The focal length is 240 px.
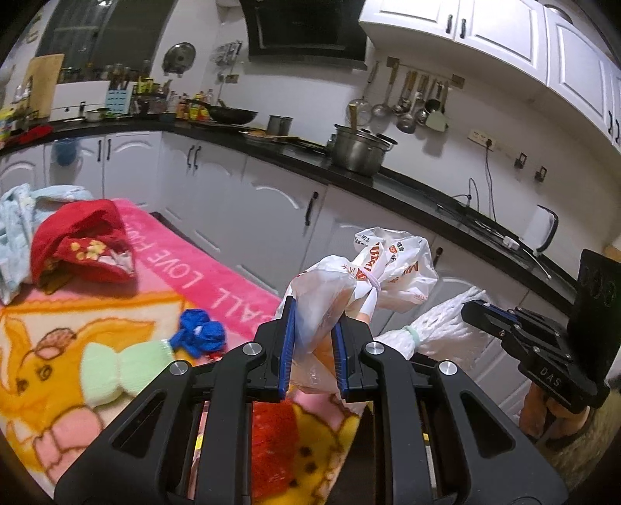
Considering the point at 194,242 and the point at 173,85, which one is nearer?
the point at 194,242

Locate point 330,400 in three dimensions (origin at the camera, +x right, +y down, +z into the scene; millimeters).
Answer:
(26, 205, 271)

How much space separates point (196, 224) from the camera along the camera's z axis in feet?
4.13

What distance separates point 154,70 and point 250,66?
84.3 cm

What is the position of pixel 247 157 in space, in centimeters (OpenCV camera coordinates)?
(-26.4, -37.8, 93.7)

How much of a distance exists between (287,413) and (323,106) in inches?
57.11

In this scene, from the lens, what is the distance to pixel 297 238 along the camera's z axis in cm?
91.6

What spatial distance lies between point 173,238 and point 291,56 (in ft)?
4.52

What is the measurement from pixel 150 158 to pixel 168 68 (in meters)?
0.94

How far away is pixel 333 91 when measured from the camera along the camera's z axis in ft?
3.92

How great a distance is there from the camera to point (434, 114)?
91.5 centimetres

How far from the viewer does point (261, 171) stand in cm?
92.0

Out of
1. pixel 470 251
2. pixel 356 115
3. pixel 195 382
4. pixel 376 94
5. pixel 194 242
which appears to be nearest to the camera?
pixel 195 382

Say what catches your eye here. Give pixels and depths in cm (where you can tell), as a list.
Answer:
- white cabinets (248, 202): 99.6 cm
- white textured bag (439, 330): 15.2 cm
- tied plastic bag (392, 268): 15.7 cm
- red cloth (82, 241)
- green sponge (120, 369)
- blue wad (202, 334): 27.8 cm

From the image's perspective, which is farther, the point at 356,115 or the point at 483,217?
the point at 483,217

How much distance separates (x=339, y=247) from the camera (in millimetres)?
838

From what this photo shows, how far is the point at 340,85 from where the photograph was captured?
45.75 inches

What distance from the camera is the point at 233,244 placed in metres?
1.12
